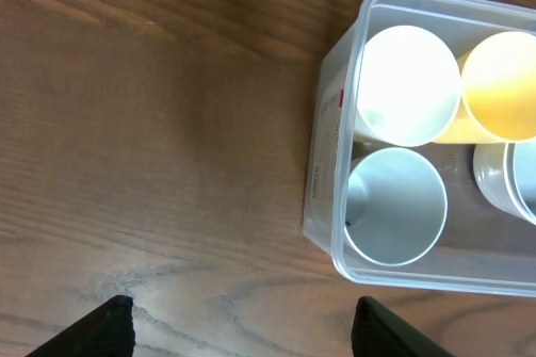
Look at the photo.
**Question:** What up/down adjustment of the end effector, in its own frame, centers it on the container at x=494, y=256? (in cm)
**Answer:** down: 13.2

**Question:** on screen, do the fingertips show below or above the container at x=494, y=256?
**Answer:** below

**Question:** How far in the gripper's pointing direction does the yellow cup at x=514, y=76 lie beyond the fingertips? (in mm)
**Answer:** 191

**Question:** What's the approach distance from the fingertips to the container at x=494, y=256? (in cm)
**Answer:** 20.4

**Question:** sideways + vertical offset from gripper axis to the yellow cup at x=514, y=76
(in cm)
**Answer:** right: 20.1, then up: 3.9

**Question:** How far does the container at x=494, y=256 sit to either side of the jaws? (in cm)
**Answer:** right: 25.2

